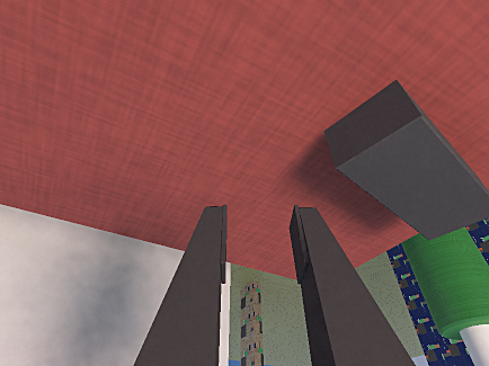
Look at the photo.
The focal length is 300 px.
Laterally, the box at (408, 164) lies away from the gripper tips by 7.8 centimeters to the right.
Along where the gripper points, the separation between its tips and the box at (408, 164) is 4.1 centimeters.
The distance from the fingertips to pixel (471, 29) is 12.7 centimeters.
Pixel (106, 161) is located 12.6 centimeters from the end effector's fingertips.
